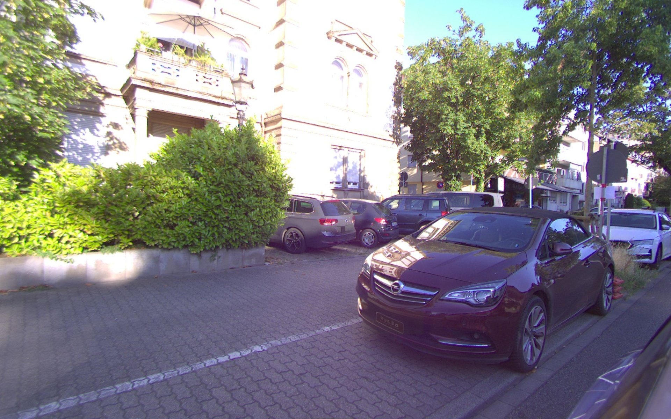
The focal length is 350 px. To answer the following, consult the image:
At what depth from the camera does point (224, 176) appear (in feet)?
20.5

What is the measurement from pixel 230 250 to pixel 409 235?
12.4 feet

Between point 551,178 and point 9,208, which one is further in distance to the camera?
point 551,178

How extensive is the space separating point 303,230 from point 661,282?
756 cm

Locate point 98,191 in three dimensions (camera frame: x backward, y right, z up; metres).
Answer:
(-5.34, -3.58, 0.20)

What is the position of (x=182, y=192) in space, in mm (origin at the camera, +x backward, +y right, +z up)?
(-5952, -2549, 209)

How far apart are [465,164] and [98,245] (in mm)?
17846

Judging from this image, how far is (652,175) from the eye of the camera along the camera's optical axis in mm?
77198

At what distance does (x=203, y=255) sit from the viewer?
6.39m

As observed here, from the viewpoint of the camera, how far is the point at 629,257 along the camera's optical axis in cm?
734

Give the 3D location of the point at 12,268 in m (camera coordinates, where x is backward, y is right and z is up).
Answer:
(-4.71, -4.33, -0.83)

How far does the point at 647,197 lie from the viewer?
217 feet

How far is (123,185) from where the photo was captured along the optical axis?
570cm

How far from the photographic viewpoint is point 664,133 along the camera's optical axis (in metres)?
24.5

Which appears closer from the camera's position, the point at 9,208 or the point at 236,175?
the point at 9,208

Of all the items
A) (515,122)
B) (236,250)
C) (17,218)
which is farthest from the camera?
(515,122)

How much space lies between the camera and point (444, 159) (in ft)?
60.6

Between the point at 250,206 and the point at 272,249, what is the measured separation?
261 cm

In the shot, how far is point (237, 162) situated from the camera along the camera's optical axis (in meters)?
6.53

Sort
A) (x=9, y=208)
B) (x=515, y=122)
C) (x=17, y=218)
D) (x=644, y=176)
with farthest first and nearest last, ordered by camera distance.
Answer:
(x=644, y=176)
(x=515, y=122)
(x=9, y=208)
(x=17, y=218)

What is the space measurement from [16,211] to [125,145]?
7.99 metres

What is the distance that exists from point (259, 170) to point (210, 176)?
1033mm
